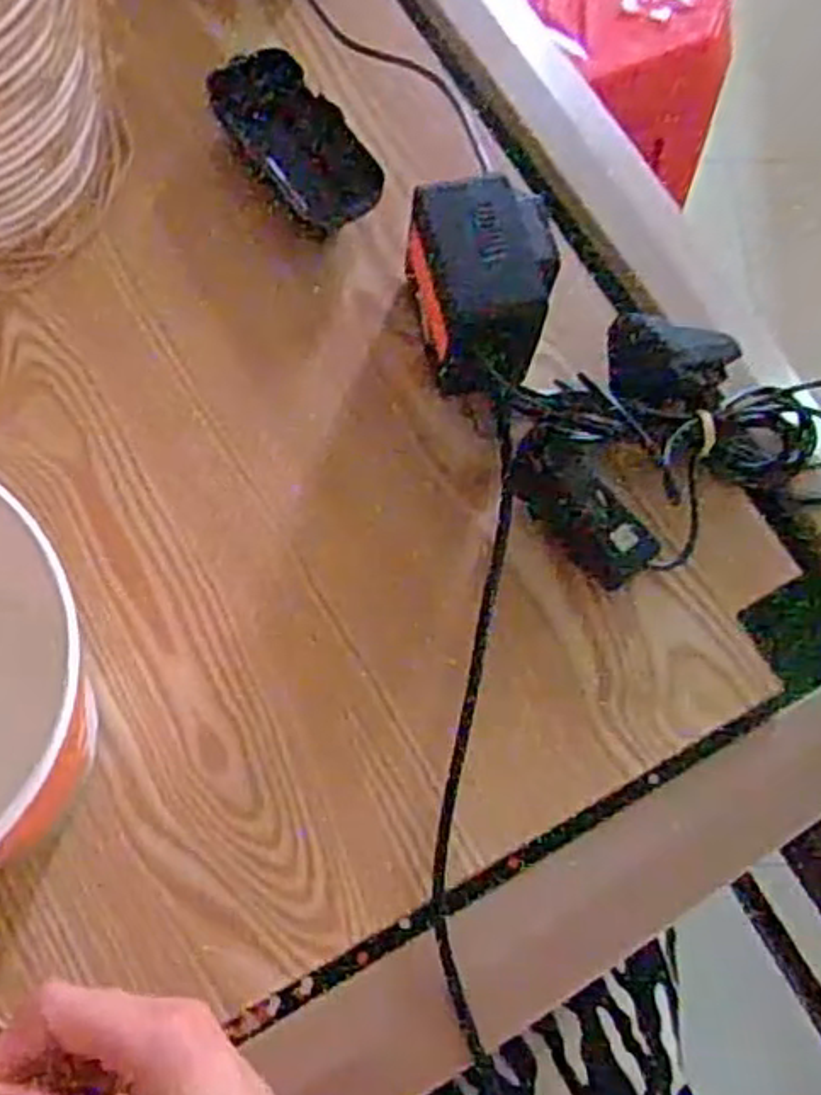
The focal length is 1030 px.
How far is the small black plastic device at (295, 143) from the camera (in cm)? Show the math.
Edges: (233, 56), (353, 222)
Real span ~ 10.9 cm
Span in pixels = sqrt((353 - 233)**2 + (222 - 56)**2) = 205 px
Depth = focal length * real span / span in pixels = 1030 * 10.9 / 205 = 54.8 cm
